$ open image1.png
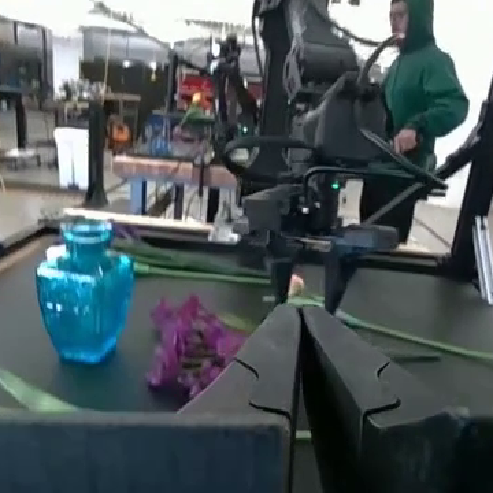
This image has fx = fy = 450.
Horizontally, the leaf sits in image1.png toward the left.
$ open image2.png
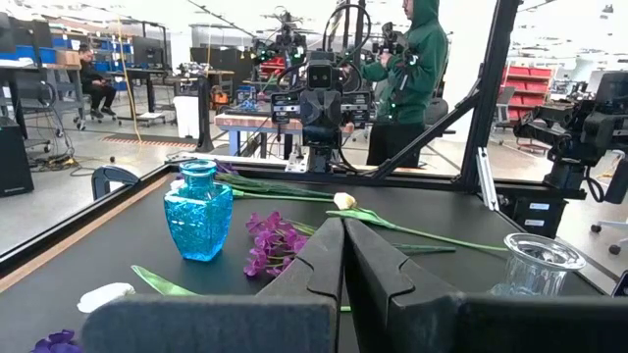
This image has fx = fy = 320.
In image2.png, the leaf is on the left.
